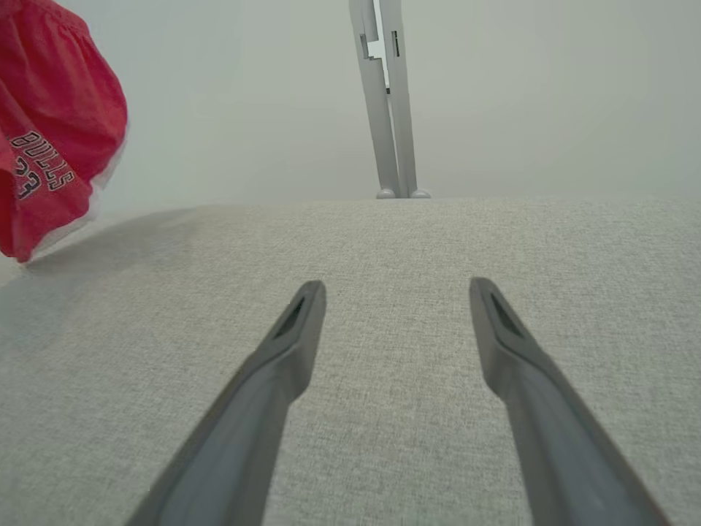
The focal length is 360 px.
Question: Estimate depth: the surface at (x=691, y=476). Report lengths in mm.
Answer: 123

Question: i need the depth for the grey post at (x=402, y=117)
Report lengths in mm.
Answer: 617

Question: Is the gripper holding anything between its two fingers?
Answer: No, nothing

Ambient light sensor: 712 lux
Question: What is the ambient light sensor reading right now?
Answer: 712 lux

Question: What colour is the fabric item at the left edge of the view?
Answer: Red

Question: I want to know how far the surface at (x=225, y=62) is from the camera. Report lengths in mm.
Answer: 666

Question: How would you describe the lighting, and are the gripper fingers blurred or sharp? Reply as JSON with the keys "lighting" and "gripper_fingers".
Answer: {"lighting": "soft and even", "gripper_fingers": "blurred"}

